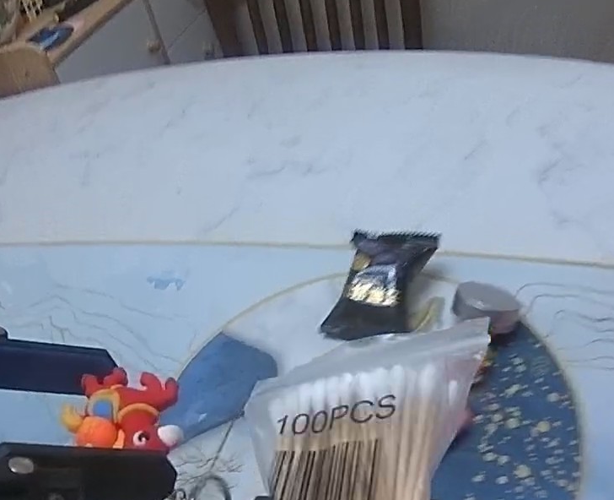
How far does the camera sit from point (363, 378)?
0.500 feet

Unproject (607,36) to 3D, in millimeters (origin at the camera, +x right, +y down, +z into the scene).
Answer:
(620, -480, 1180)

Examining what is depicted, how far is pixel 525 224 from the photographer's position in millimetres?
431

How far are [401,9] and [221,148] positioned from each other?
0.755 metres

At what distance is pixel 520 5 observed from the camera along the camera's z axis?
1.200m

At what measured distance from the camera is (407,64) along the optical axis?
638 millimetres

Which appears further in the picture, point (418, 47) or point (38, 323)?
point (418, 47)

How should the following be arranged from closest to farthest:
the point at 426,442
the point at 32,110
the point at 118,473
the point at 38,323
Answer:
the point at 426,442 < the point at 118,473 < the point at 38,323 < the point at 32,110

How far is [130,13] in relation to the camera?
1.040 meters

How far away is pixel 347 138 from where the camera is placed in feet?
1.818

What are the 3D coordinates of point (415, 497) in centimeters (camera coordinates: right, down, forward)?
(2.2, 5.0, 12.1)

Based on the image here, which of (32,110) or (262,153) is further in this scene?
(32,110)

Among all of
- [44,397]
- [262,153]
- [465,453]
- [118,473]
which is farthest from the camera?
[262,153]

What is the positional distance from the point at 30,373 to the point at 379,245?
0.241 meters

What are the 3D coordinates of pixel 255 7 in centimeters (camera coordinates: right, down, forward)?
(-11.8, -53.5, 130.7)

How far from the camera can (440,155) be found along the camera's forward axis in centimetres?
50.8

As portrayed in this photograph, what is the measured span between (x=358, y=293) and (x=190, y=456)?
139 mm

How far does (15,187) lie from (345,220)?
0.399m

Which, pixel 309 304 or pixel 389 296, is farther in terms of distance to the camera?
pixel 309 304

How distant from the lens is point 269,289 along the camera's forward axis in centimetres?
43.5

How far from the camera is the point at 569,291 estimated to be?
377 mm

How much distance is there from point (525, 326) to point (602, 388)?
0.063 metres

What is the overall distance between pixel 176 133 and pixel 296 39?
799mm
